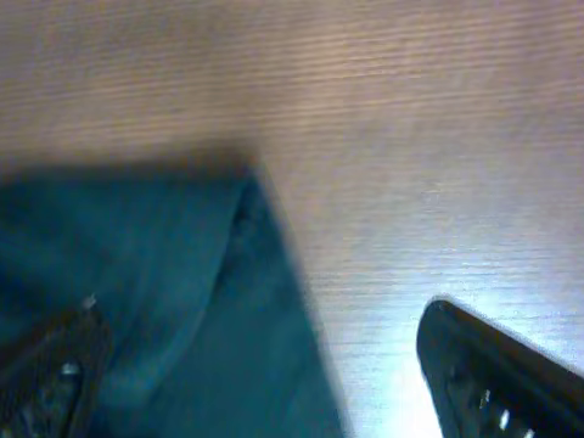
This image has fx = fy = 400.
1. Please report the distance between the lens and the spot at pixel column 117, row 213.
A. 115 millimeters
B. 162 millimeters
B
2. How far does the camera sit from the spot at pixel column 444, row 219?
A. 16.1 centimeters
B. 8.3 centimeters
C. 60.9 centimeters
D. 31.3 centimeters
A
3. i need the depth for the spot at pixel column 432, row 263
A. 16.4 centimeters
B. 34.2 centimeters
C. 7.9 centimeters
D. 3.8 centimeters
A
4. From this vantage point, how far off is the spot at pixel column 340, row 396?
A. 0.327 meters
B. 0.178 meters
B
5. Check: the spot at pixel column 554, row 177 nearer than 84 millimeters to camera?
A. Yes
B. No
B
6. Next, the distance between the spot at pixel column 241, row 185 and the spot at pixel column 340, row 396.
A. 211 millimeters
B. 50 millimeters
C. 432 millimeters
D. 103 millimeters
D
